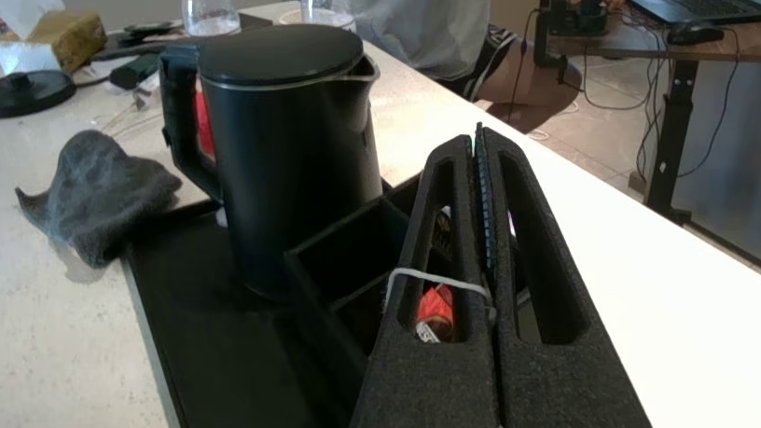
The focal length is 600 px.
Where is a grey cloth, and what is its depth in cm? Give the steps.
Location: (114, 188)
Endpoints: (50, 237), (135, 158)
Size in the image = √((135 - 50)² + (237 - 158)²) = 116 px
Physical size ≈ 11.2 cm
Distance from the camera = focal length · physical size / size in the image = 600 · 11.2 / 116 = 57.9 cm
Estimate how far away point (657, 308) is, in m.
0.454
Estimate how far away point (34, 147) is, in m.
0.734
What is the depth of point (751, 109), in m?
1.592
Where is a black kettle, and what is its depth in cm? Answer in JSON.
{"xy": [288, 76], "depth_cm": 39.0}
